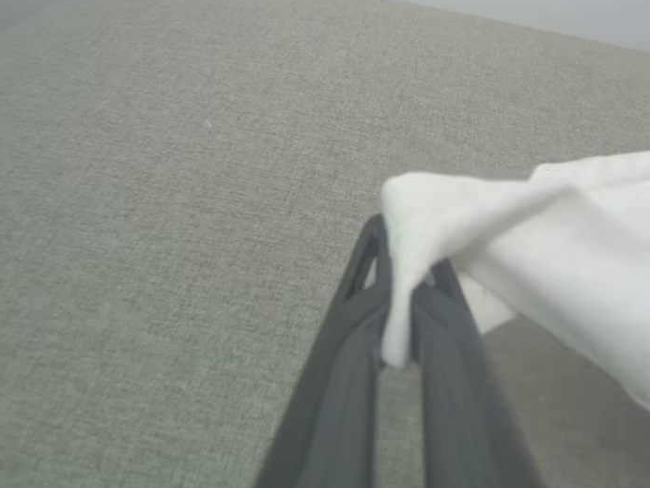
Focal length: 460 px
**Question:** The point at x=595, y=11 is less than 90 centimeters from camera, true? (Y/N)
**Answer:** Y

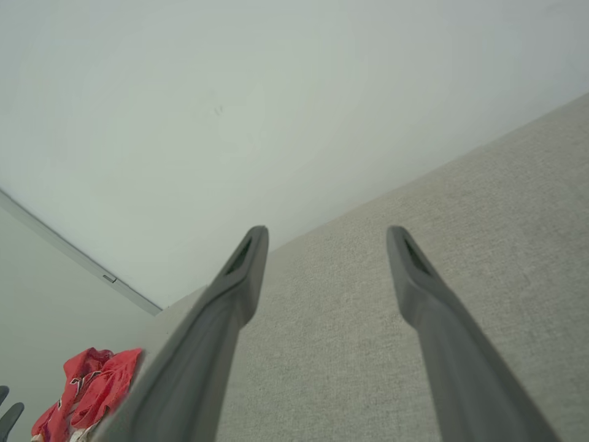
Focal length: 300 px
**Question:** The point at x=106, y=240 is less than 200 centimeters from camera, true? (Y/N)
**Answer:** Y

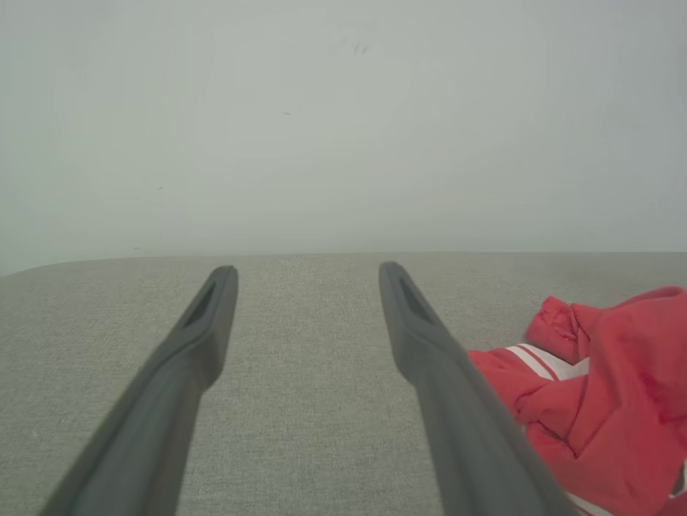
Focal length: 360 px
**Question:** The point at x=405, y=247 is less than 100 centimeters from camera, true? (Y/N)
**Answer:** Y

